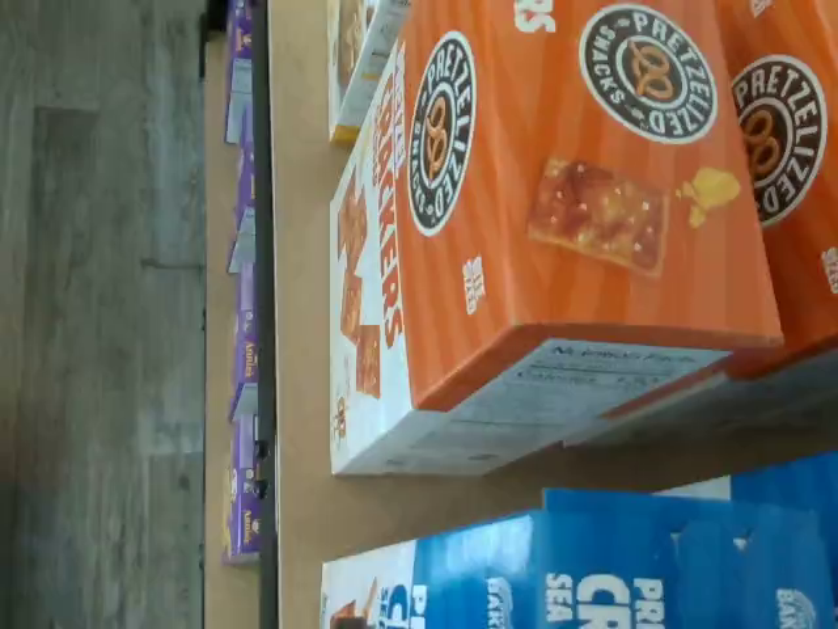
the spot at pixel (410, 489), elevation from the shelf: 0 cm.
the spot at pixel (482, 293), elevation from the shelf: 19 cm.
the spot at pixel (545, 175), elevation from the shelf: 21 cm.
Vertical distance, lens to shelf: 36 cm.
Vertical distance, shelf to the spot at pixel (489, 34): 21 cm.
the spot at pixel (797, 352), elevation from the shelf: 16 cm.
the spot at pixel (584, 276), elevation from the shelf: 21 cm.
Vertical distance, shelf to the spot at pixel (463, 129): 19 cm.
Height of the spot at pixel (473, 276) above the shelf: 19 cm.
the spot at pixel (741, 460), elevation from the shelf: 0 cm.
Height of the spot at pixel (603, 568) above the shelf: 21 cm.
